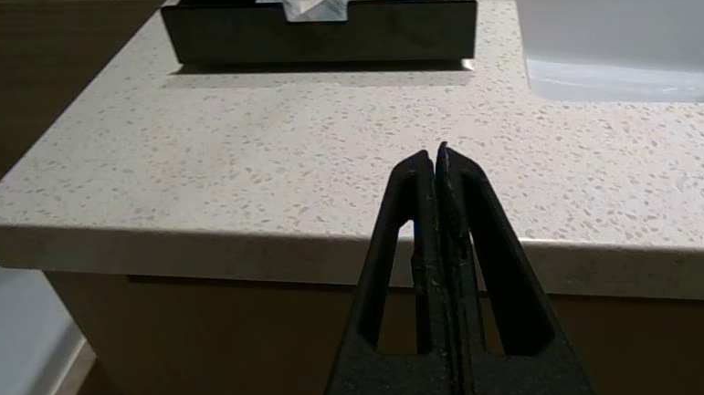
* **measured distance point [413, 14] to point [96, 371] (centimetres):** 43.5
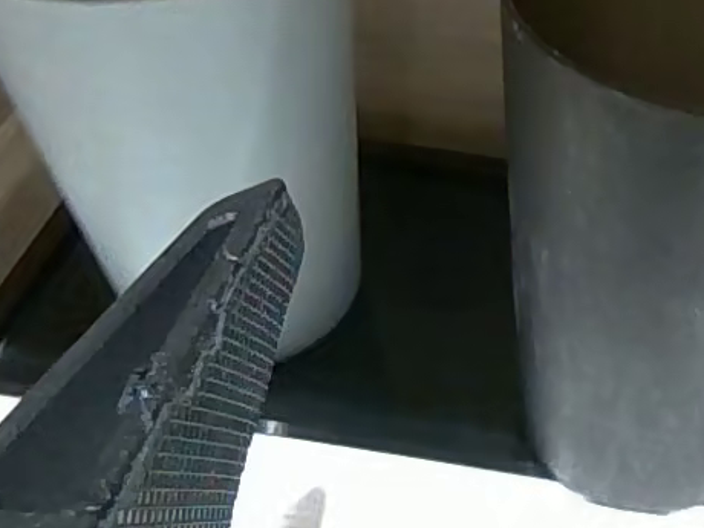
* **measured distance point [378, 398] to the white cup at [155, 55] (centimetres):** 10.2
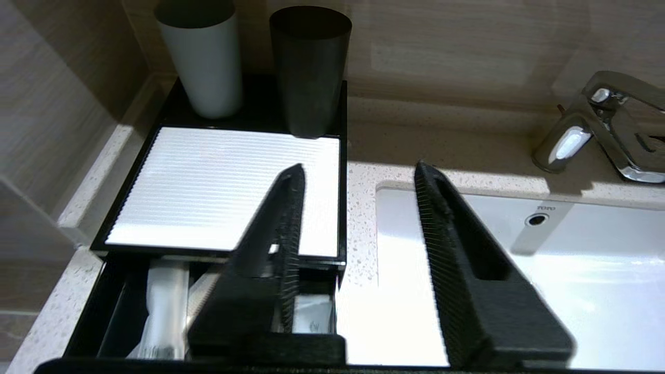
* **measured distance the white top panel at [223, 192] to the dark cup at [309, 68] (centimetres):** 14.3
